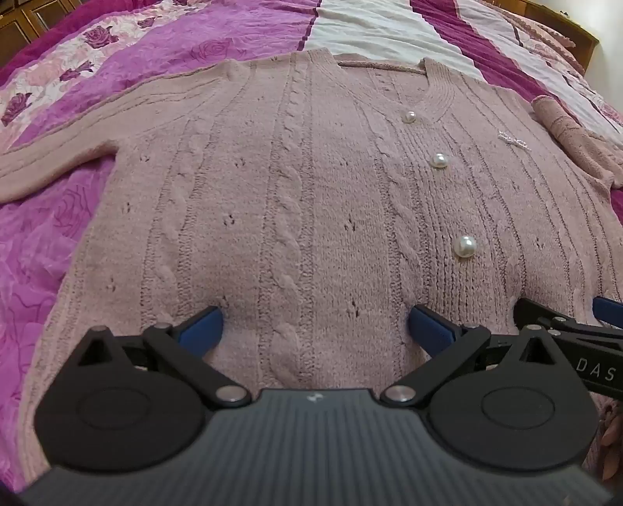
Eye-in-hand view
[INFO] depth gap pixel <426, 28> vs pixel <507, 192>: 32.4 cm.
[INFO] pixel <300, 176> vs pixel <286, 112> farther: Pixel <286, 112>.
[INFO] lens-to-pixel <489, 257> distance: 15.1 cm.
